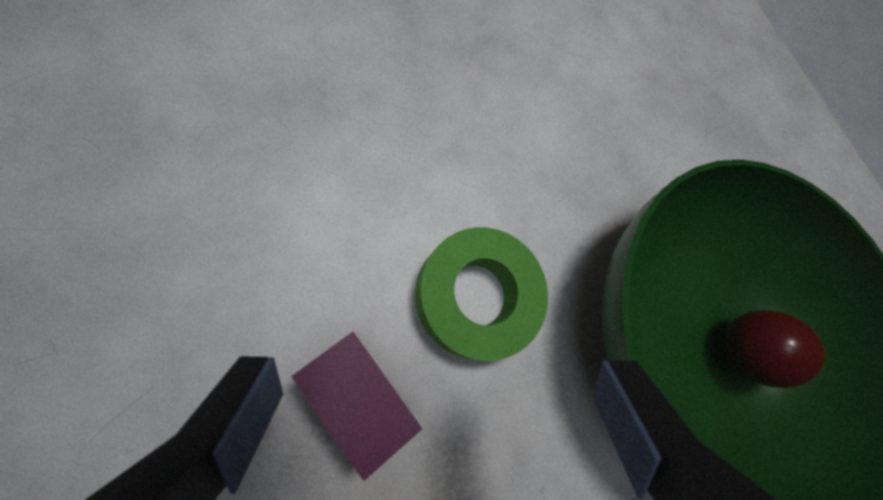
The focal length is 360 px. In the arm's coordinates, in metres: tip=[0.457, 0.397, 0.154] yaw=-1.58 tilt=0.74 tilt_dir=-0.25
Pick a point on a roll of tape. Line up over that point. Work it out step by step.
Roll of tape: pixel (512, 280)
Spot straight below the gripper: (399, 359)
Gap right in the picture ≈ 0.054 m
Gap up in the picture ≈ 0.038 m
Picture right, in the arm's axes = (cos(yaw), sin(yaw)) = (cos(-1.58), sin(-1.58)) = (-0.009, -1.000)
Picture up, in the arm's axes = (-sin(yaw), cos(yaw)) = (1.000, -0.009)
Move = gap right · picture right + gap up · picture up = 0.054 · (-0.009, -1.000) + 0.038 · (1.000, -0.009) = (0.038, -0.054) m
Target = tip + move = (0.457, 0.397) + (0.038, -0.054) = (0.495, 0.343) m
Distance to move = √(0.038² + (-0.054)²) = 0.066 m
Lined up before the move (within 0.02 m)? 0.066 ≥ 0.02, so no
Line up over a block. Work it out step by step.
Block: pixel (357, 404)
Spot straight below the gripper: (399, 359)
Gap right in the picture ≈ -0.018 m
Gap up in the picture ≈ -0.015 m
Picture right, in the arm's axes = (cos(yaw), sin(yaw)) = (cos(-1.58), sin(-1.58)) = (-0.009, -1.000)
Picture up, in the arm's axes = (-sin(yaw), cos(yaw)) = (1.000, -0.009)
Move = gap right · picture right + gap up · picture up = -0.018 · (-0.009, -1.000) + (-0.015) · (1.000, -0.009) = (-0.015, 0.018) m
Target = tip + move = (0.457, 0.397) + (-0.015, 0.018) = (0.442, 0.415) m
Distance to move = √((-0.015)² + 0.018²) = 0.023 m
Lined up before the move (within 0.02 m)? 0.023 ≥ 0.02, so no
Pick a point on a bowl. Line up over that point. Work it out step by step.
Bowl: pixel (735, 269)
Spot straight below the gripper: (399, 359)
Gap right in the picture ≈ 0.202 m
Gap up in the picture ≈ 0.053 m
Picture right, in the arm's axes = (cos(yaw), sin(yaw)) = (cos(-1.58), sin(-1.58)) = (-0.009, -1.000)
Picture up, in the arm's axes = (-sin(yaw), cos(yaw)) = (1.000, -0.009)
Move = gap right · picture right + gap up · picture up = 0.202 · (-0.009, -1.000) + 0.053 · (1.000, -0.009) = (0.051, -0.202) m
Target = tip + move = (0.457, 0.397) + (0.051, -0.202) = (0.508, 0.195) m
Distance to move = √(0.051² + (-0.202)²) = 0.208 m
Lined up before the move (within 0.02 m)? 0.208 ≥ 0.02, so no
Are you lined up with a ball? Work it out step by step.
Ball: pixel (774, 349)
Spot straight below the gripper: (399, 359)
Gap right in the picture ≈ 0.178 m
Gap up in the picture ≈ 0.007 m
Picture right, in the arm's axes = (cos(yaw), sin(yaw)) = (cos(-1.58), sin(-1.58)) = (-0.009, -1.000)
Picture up, in the arm's axes = (-sin(yaw), cos(yaw)) = (1.000, -0.009)
Move = gap right · picture right + gap up · picture up = 0.178 · (-0.009, -1.000) + 0.007 · (1.000, -0.009) = (0.005, -0.178) m
Target = tip + move = (0.457, 0.397) + (0.005, -0.178) = (0.462, 0.219) m
Distance to move = √(0.005² + (-0.178)²) = 0.178 m
Lined up (within 0.02 m)? 0.178 ≥ 0.02, so no
